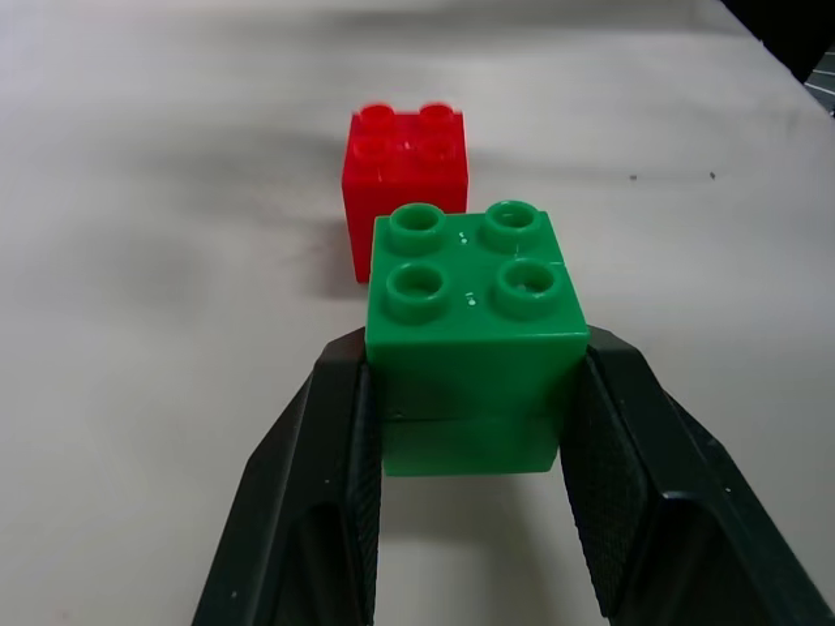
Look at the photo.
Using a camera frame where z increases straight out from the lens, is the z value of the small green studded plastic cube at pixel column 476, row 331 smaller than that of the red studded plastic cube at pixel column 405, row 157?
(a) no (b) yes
b
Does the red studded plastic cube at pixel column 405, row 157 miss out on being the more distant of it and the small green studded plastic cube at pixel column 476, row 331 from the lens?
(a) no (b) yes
a
